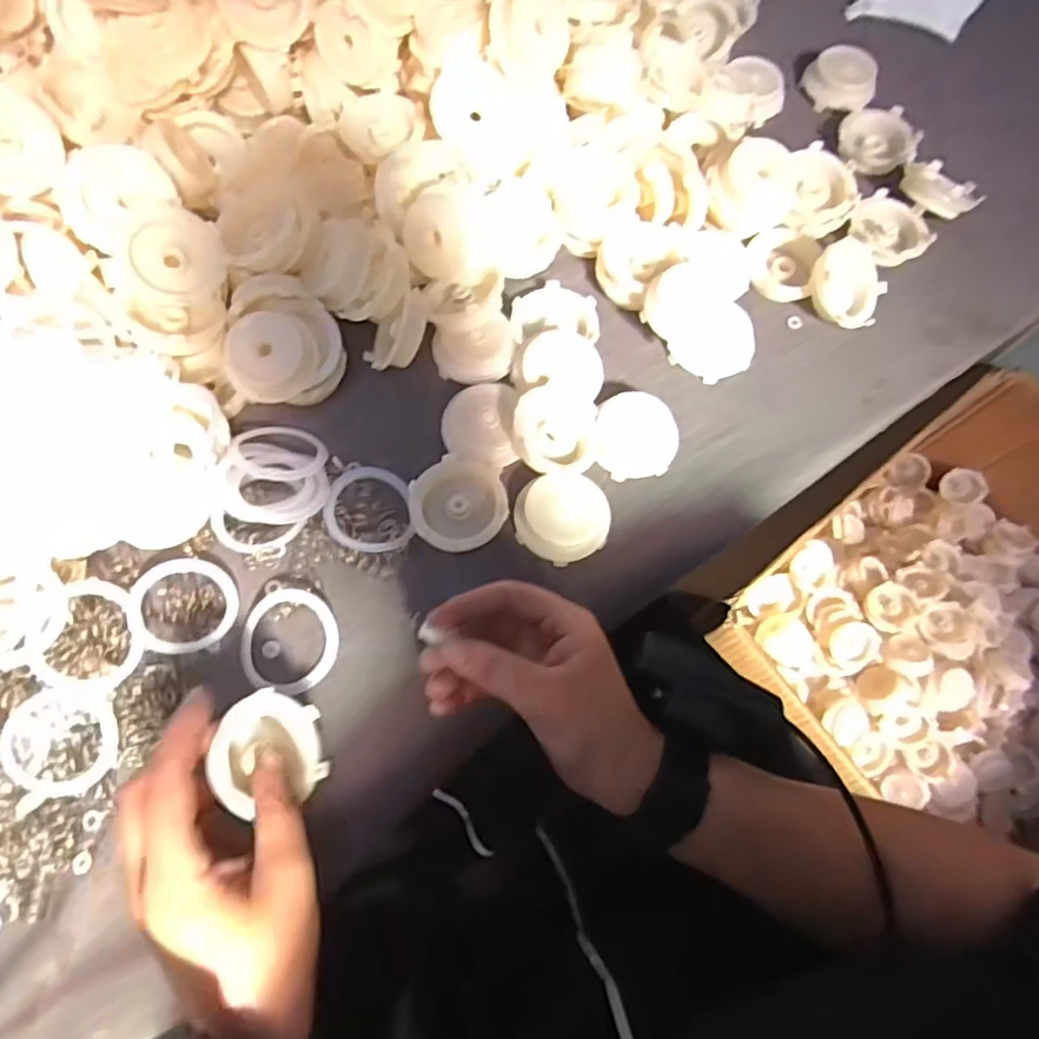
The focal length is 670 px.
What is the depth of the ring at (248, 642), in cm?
36.2
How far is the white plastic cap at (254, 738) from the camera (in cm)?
31.3
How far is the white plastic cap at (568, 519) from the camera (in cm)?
38.3
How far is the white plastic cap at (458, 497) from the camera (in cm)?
38.2
